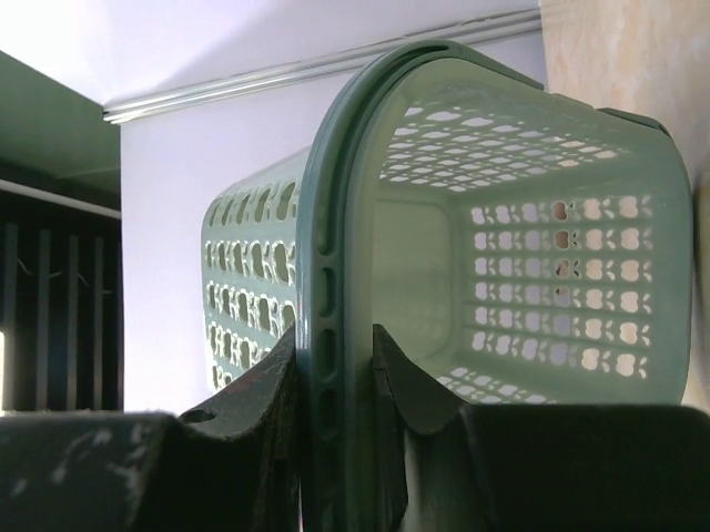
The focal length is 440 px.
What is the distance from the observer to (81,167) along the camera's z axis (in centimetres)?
180.3

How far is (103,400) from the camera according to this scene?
2256 mm

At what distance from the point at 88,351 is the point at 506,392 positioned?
237.8cm

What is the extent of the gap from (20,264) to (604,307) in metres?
2.254

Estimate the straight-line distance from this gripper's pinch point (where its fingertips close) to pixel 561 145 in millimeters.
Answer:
175

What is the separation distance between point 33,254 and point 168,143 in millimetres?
1431

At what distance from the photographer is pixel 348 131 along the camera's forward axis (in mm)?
115

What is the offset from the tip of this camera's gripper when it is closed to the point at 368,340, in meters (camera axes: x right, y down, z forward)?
(0.007, -0.002, -0.036)

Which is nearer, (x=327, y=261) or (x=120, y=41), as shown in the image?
(x=327, y=261)

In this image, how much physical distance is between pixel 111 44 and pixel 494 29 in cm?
67.9

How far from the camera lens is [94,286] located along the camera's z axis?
216.8 cm

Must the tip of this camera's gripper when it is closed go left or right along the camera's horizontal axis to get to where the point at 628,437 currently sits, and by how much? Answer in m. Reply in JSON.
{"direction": "right", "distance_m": 0.025}

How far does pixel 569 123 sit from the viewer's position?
20.6 centimetres

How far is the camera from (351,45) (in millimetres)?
832

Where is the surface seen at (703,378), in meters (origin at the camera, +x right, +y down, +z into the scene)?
(0.229, 0.071, 0.282)

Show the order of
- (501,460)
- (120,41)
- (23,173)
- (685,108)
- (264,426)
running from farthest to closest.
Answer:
(23,173), (120,41), (685,108), (264,426), (501,460)

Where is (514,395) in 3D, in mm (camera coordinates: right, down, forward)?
(109, 86, 296)

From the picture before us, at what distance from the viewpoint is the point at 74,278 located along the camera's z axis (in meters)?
2.067

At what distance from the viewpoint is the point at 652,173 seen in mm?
260

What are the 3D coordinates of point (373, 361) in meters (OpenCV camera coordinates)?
(0.005, 0.024, 0.111)

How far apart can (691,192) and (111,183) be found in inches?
84.89

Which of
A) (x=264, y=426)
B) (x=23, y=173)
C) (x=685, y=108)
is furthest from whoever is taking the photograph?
(x=23, y=173)

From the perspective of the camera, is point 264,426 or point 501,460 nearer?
point 501,460

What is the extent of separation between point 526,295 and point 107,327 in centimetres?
242.0

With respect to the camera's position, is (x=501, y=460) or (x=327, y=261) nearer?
(x=501, y=460)

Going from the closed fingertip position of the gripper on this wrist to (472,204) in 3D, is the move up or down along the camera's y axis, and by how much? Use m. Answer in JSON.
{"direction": "up", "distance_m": 0.068}

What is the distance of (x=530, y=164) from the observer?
268 mm
